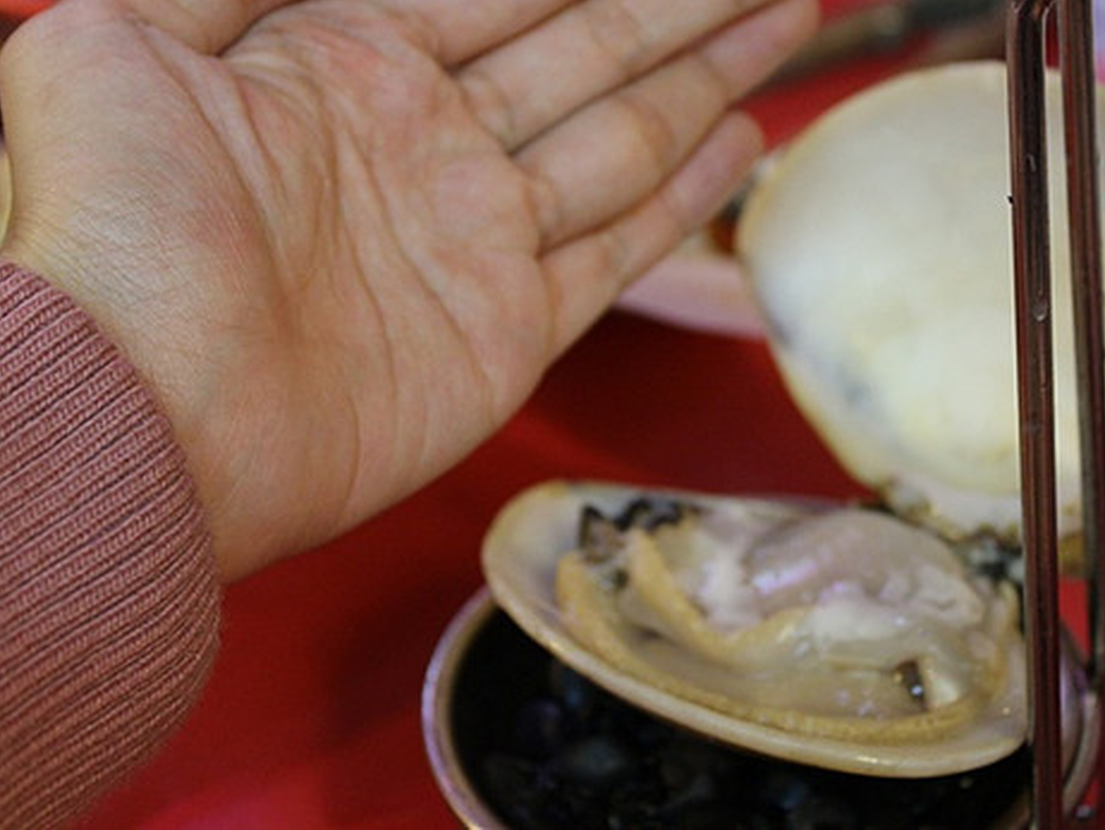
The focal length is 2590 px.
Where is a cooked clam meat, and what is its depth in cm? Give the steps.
Pixel: (792, 613)
Endpoints: (558, 570), (1003, 656)
Size in pixels = √((1003 - 558)² + (656 - 570)²) = 453 px
Actual size ≈ 7.4 cm
Distance from the camera = focal length · actual size / size in pixels = 2590 · 7.4 / 453 = 42.3 cm
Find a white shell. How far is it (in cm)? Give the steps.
Pixel: (546, 623)
Endpoints: (484, 546), (991, 761)
Size in pixels = √((991 - 484)² + (761 - 546)²) = 551 px
Actual size ≈ 8.6 cm
Distance from the camera = focal length · actual size / size in pixels = 2590 · 8.6 / 551 = 40.4 cm
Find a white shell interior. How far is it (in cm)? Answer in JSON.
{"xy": [945, 290], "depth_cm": 45.7}
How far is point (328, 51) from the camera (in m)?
0.475
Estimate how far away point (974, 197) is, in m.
0.452
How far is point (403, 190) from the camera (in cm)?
47.6
